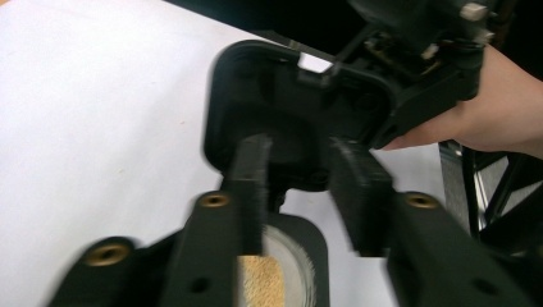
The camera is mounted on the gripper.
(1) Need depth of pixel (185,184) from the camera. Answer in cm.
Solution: It's 22.9 centimeters away.
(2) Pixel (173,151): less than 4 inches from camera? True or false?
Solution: False
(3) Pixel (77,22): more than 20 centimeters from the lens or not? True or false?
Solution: True
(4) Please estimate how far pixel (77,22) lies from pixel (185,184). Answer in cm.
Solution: roughly 22.6 centimeters
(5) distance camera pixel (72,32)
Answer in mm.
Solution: Depth: 286 millimeters.
